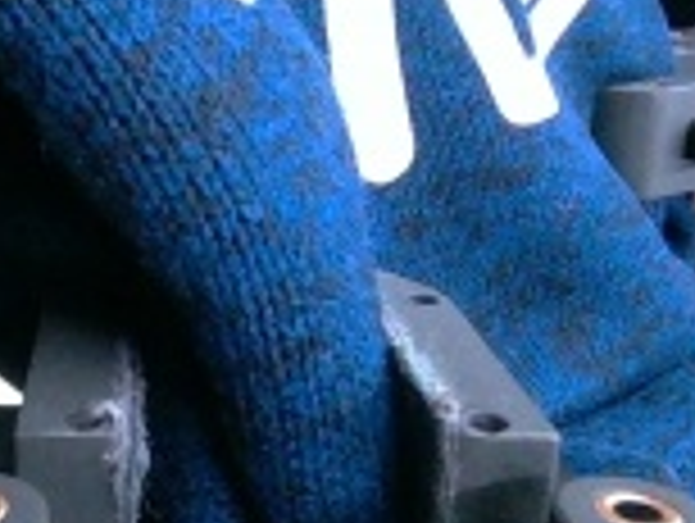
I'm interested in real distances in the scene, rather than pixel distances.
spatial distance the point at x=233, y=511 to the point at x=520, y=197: 9.2 cm
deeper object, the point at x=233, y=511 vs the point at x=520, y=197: The point at x=520, y=197
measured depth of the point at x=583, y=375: 16.8 cm
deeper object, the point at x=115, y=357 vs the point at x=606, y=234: The point at x=606, y=234
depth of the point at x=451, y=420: 7.8 cm
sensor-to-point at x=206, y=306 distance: 8.1 cm
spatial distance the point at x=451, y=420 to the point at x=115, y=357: 2.9 cm
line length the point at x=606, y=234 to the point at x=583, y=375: 2.4 cm
